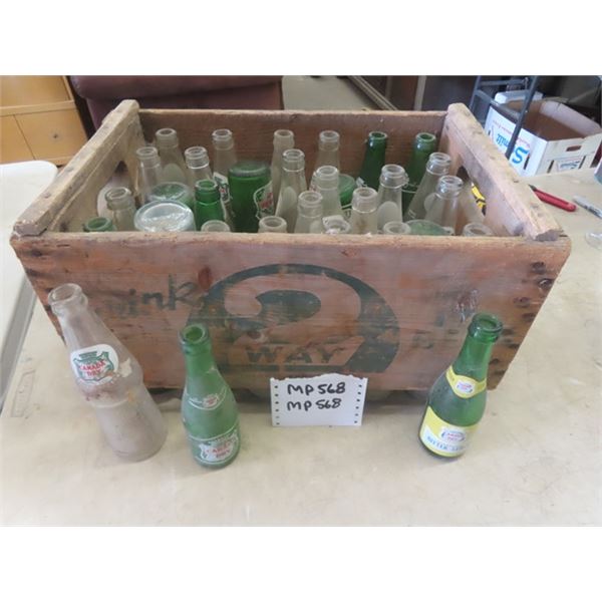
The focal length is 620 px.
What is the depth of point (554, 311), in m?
0.830
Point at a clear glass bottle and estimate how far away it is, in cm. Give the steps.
Position in the image: (108, 377)
Opposite edges: (60, 287), (148, 456)
Apparent size = sqrt((148 - 60)^2 + (456 - 287)^2) = 191 px
Actual size ≈ 18.2 cm
Distance = focal length * actual size / apparent size = 620 * 18.2 / 191 = 59.1 cm
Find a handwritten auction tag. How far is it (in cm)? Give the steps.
Position in the image: (318, 400)
Opposite edges: (272, 403), (364, 397)
Apparent size = sqrt((364 - 272)^2 + (403 - 397)^2) = 92 px
Actual size ≈ 9.8 cm
Distance = focal length * actual size / apparent size = 620 * 9.8 / 92 = 66.0 cm
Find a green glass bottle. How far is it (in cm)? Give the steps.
Position in the image: (207, 402)
Opposite edges: (192, 324), (220, 467)
Apparent size = sqrt((220 - 192)^2 + (467 - 324)^2) = 146 px
Actual size ≈ 14.1 cm
Distance = focal length * actual size / apparent size = 620 * 14.1 / 146 = 59.9 cm
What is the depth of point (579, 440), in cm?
66.9
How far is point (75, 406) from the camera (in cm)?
69.9
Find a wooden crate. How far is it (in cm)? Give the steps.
Position in the image: (300, 273)
Opposite edges: (11, 241), (557, 273)
Apparent size = sqrt((557 - 11)^2 + (273 - 241)^2) = 547 px
Actual size ≈ 53.9 cm
Distance = focal length * actual size / apparent size = 620 * 53.9 / 547 = 61.1 cm
